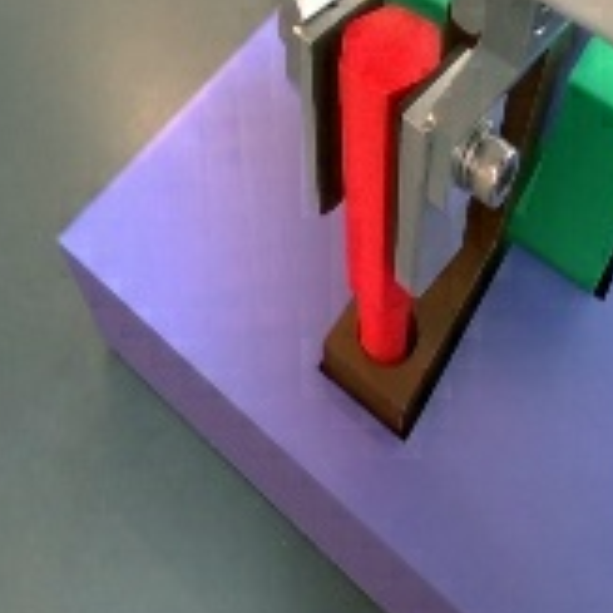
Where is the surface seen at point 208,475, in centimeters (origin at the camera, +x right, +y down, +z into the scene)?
(-3.8, 5.0, 23.1)

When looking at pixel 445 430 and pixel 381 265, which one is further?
pixel 445 430

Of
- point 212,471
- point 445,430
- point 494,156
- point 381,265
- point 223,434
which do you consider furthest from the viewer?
point 212,471

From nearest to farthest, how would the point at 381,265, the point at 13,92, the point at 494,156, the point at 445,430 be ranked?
the point at 494,156
the point at 381,265
the point at 445,430
the point at 13,92

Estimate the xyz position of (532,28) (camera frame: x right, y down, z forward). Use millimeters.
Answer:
(39, -36, 99)

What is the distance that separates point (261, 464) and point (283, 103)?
110 mm

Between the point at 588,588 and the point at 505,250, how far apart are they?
9.3cm

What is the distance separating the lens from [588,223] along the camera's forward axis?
184 millimetres

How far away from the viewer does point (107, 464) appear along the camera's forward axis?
0.235m

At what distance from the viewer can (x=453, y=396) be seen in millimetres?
183

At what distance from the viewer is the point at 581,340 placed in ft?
0.624

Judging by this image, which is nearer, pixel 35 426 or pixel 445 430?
pixel 445 430

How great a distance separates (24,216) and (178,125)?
10.2 centimetres

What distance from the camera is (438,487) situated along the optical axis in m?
0.170

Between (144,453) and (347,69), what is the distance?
156 millimetres

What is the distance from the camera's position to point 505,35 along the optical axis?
0.105 m

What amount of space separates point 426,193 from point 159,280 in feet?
0.368

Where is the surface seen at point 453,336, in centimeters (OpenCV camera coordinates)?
(4.8, 0.7, 19.0)

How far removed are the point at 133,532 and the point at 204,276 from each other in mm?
79

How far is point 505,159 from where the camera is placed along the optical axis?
0.367 ft

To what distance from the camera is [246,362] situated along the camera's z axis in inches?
7.50

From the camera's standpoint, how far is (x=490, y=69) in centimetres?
11.0

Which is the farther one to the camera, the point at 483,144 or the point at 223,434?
the point at 223,434
